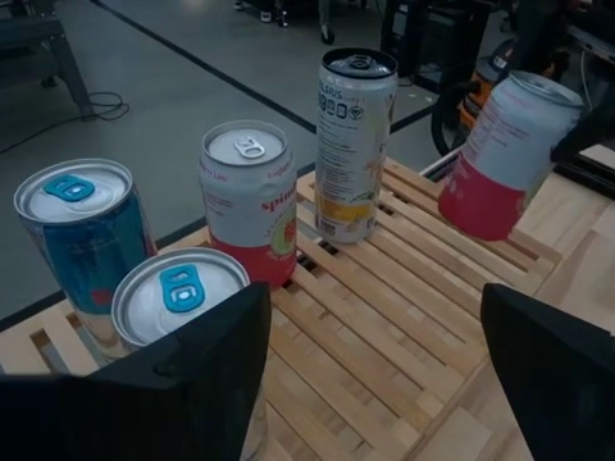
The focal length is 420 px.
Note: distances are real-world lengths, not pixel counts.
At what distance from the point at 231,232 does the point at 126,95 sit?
2.880 metres

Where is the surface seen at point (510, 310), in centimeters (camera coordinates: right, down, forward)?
(4.5, 1.8, 8.8)

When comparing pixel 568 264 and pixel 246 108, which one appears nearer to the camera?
pixel 568 264

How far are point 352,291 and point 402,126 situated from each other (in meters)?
2.439

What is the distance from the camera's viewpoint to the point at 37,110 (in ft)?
8.548

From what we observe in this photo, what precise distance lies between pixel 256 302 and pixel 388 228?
0.316 m

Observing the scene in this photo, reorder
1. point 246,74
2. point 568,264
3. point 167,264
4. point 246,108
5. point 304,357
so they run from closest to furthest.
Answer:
point 167,264 < point 304,357 < point 568,264 < point 246,108 < point 246,74

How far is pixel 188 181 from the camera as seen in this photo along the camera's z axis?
2139 millimetres

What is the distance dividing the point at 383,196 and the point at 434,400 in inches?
8.59

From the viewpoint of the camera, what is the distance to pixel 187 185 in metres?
2.121

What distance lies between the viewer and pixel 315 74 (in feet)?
10.249

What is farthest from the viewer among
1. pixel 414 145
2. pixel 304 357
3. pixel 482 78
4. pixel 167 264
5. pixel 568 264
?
pixel 414 145

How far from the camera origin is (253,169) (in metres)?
0.257

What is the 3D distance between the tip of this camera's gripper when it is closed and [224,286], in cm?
8.4

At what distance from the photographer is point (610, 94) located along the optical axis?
250mm

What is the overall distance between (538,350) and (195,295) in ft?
0.413

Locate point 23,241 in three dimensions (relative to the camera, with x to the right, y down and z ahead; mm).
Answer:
(-1160, 45, 1813)

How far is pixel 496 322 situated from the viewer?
9.5cm

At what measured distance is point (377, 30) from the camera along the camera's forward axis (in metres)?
3.842

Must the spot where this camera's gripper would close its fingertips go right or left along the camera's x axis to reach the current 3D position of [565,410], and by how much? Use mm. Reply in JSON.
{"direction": "right", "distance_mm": 25}

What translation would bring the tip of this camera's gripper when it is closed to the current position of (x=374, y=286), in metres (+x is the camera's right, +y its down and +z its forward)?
(0.036, 0.027, 0.236)

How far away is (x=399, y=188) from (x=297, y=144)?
6.679ft

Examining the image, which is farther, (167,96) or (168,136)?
(167,96)

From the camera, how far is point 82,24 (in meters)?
3.670

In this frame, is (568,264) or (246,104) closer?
(568,264)

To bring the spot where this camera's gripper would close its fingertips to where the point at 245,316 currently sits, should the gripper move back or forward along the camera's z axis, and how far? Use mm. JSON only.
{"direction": "back", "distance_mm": 24}

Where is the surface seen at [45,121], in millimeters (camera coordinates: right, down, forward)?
(-1493, -628, 2524)
